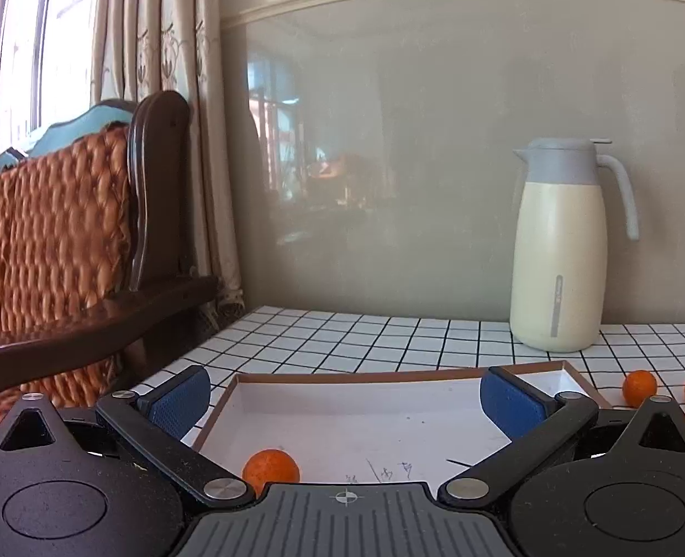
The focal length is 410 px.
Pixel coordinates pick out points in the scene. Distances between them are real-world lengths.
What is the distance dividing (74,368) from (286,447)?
296 mm

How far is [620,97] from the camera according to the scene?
495mm

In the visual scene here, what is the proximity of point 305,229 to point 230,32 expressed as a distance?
427 mm

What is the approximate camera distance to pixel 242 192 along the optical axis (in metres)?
0.760

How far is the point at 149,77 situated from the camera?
670mm

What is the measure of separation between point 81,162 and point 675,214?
1.055m

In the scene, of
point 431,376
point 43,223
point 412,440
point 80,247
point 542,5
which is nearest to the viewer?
point 412,440

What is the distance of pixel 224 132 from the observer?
0.709 m

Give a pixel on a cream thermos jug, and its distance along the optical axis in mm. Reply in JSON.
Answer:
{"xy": [560, 248], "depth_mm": 459}

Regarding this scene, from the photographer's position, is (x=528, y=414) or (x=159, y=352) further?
(x=159, y=352)

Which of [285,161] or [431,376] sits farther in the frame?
[285,161]

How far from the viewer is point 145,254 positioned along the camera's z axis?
62.0cm

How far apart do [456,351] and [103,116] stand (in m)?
0.778

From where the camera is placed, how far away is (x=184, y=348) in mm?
681

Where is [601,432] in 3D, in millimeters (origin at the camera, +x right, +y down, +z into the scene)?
(61, 37, 79)

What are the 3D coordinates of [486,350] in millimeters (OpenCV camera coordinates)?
(192, 96, 525)

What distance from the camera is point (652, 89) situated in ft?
1.538

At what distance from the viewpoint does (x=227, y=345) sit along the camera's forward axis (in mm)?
588
